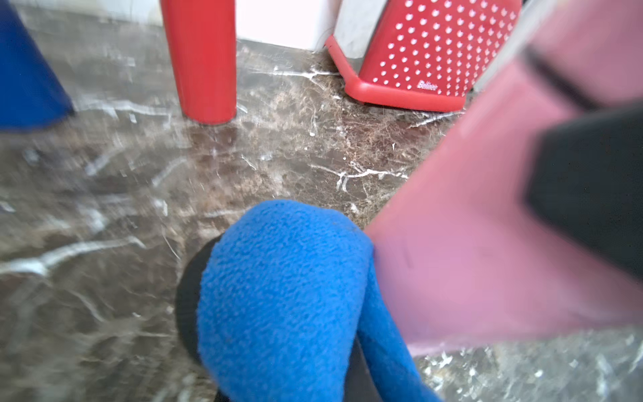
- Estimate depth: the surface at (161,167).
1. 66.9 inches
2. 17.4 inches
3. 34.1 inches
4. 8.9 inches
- 4
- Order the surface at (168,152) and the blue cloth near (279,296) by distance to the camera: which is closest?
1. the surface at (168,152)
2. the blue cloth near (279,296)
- 2
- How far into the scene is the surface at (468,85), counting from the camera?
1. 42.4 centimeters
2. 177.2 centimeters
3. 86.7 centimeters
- 1
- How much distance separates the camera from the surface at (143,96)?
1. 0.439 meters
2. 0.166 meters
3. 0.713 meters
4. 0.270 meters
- 4
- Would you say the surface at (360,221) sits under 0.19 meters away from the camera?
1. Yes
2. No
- 2
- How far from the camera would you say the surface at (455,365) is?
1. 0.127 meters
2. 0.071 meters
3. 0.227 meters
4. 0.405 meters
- 2
